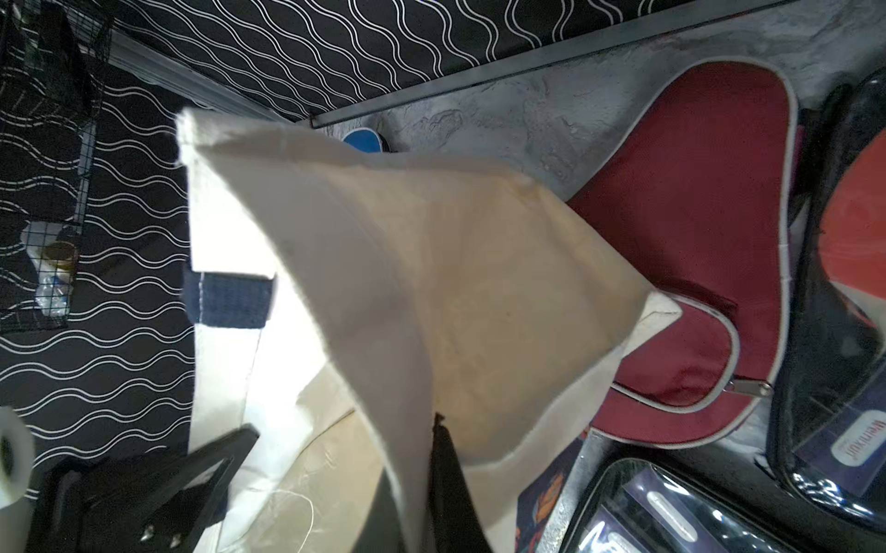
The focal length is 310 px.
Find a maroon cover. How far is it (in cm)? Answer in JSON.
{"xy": [695, 239], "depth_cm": 23.4}
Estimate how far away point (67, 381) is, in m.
0.465
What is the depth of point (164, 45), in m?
0.481
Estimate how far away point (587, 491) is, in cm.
26.4
